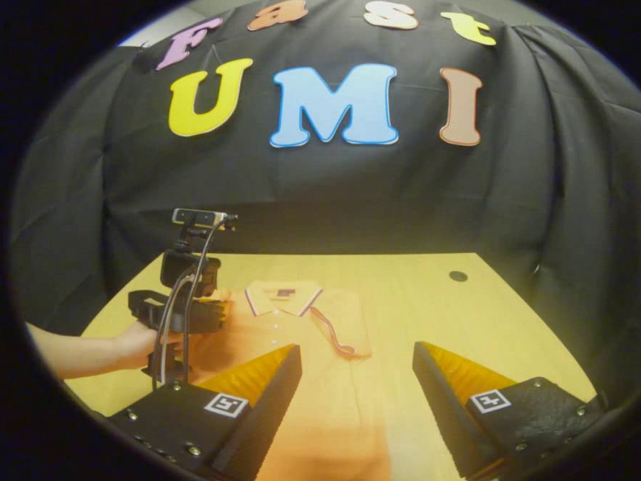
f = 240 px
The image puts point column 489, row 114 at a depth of 45.7 centimeters.
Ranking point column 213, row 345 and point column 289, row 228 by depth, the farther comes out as point column 289, row 228.
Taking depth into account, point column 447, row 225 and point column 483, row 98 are 50.4 centimeters apart.
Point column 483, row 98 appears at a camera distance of 43.9 centimeters.
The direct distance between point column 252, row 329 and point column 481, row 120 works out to 85.1 centimeters.
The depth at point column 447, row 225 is 62.3 centimeters.
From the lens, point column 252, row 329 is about 38.2 centimeters away.
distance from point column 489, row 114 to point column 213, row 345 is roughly 96.3 centimeters
